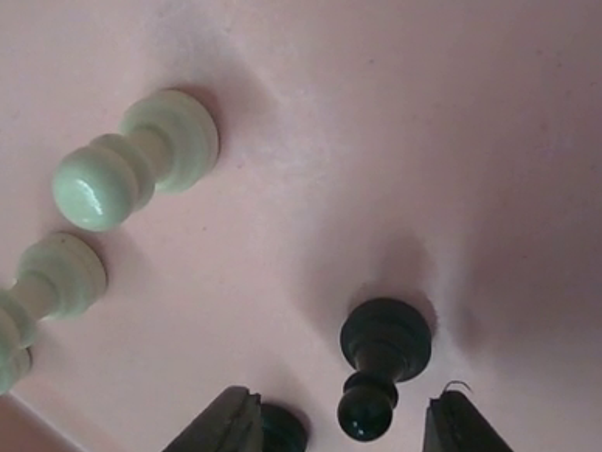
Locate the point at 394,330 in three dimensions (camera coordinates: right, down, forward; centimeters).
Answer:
(1.6, 1.7, 10.1)

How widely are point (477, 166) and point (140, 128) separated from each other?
0.05 meters

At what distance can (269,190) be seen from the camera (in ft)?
0.34

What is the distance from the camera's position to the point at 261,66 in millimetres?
93

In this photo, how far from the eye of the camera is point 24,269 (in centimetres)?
11.4

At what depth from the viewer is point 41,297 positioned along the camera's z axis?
0.11 metres

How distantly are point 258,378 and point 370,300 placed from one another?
3.1 centimetres

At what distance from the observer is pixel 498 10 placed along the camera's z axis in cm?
7.9

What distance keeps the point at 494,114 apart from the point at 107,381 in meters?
0.10

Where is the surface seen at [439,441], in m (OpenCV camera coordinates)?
(0.017, 0.026, 0.074)

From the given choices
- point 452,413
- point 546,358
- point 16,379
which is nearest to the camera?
point 452,413

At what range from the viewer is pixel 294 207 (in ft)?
0.34

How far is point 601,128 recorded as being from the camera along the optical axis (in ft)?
0.27

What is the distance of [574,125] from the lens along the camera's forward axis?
0.08m

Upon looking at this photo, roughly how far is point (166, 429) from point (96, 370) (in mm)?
20

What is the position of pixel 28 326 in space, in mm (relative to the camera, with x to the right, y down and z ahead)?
(-46, 17, 107)

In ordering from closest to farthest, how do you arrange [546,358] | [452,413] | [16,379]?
[452,413]
[546,358]
[16,379]

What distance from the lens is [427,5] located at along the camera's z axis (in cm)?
8.2

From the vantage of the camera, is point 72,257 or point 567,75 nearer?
point 567,75

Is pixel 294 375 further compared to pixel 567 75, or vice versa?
pixel 294 375

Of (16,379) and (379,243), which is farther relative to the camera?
(16,379)

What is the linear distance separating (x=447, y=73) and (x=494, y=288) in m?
0.04

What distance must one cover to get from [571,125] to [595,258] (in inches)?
0.85
